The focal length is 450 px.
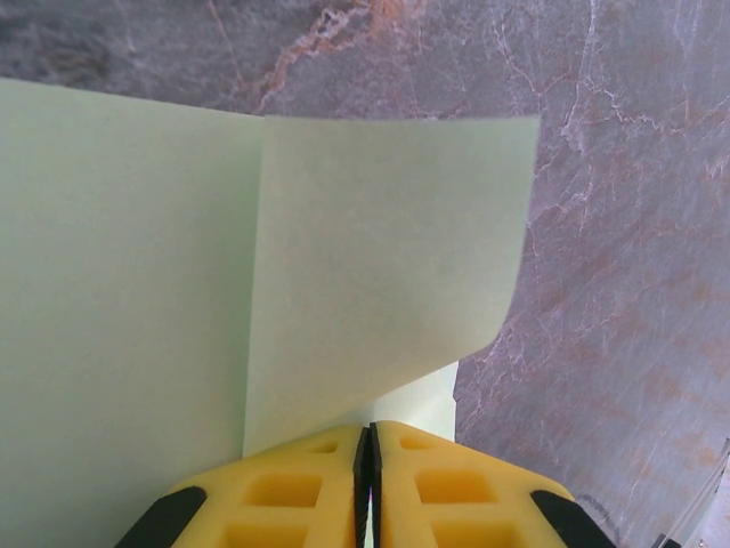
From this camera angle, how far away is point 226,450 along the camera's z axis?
7.2 cm

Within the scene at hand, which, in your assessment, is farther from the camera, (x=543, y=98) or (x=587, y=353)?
(x=587, y=353)

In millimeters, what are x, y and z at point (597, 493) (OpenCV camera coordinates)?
(119, 109, 223)

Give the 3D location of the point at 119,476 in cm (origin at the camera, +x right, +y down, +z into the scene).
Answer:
(-3.4, 2.8, 6.2)

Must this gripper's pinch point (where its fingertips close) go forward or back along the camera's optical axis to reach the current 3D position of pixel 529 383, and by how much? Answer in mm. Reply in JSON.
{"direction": "forward", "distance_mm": 45}

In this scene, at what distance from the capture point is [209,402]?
0.223 ft

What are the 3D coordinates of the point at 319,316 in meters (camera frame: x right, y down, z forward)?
(-0.007, 0.007, 0.076)

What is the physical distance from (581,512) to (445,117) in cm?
6.7

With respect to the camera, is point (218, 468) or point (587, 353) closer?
point (218, 468)

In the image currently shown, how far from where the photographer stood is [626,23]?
0.117 m

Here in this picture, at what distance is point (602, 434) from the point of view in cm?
20.1

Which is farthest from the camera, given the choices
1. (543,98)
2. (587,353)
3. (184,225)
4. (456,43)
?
(587,353)

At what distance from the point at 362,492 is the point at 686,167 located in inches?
7.23

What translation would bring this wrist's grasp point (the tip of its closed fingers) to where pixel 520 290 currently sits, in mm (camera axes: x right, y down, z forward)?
(42, -31, 25)

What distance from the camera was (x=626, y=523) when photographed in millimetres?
288

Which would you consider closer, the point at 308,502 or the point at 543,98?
the point at 308,502

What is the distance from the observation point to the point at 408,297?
0.088m

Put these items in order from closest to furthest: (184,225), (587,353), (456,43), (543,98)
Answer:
(184,225) → (456,43) → (543,98) → (587,353)

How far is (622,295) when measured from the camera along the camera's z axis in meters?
0.170

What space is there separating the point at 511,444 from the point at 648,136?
0.360 ft

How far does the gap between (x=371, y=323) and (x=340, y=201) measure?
24 mm

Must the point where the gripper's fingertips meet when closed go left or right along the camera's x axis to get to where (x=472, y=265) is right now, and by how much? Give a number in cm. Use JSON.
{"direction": "right", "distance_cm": 2.4}

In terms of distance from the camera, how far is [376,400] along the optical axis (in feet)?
0.300

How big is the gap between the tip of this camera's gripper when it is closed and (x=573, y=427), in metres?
0.118

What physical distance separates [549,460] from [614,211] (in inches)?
3.69

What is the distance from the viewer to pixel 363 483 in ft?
0.249

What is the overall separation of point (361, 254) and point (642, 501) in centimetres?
33.6
